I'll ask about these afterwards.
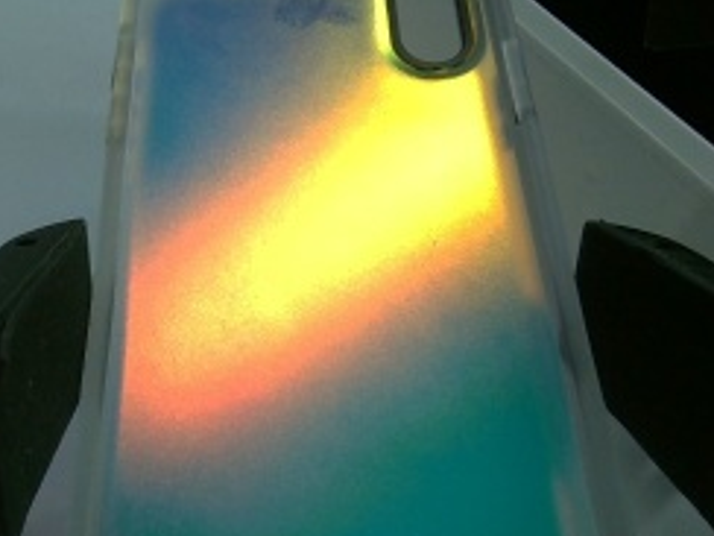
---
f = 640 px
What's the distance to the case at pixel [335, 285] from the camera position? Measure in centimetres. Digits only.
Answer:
8.8
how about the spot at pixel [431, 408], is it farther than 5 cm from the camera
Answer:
yes
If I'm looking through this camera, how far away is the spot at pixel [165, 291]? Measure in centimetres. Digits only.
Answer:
8.5
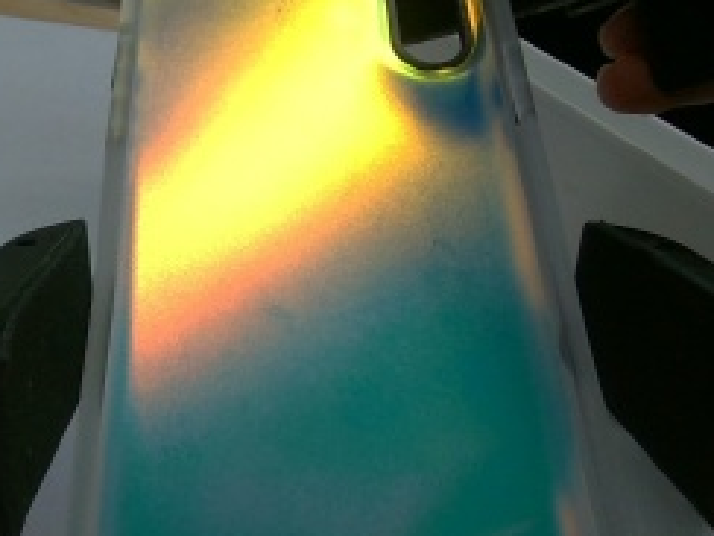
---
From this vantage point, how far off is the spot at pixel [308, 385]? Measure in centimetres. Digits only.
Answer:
8.2
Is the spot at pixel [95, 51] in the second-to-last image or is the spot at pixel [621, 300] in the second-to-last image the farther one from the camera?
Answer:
spot at pixel [95, 51] in the second-to-last image
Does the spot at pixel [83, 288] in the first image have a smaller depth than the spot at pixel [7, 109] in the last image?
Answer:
yes
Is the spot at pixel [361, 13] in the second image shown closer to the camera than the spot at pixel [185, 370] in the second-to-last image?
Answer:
no
